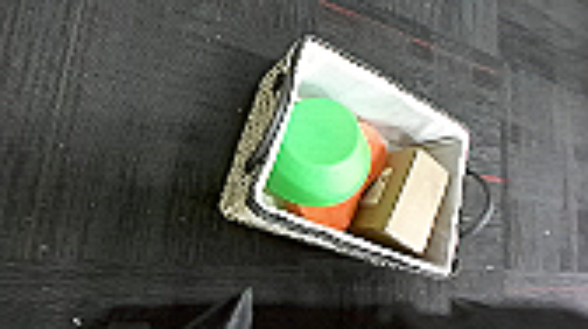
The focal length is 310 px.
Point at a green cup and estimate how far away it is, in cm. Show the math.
Location: (320, 166)
Edges: (308, 203), (342, 107)
Size in the image = √((342 − 308)² + (203 − 107)²) = 102 px
Actual size ≈ 16.9 cm
Distance = focal length × actual size / size in the image = 310 × 16.9 / 102 = 51.4 cm
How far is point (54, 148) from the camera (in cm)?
45.9
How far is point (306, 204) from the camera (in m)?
0.54
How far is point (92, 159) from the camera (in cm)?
47.9
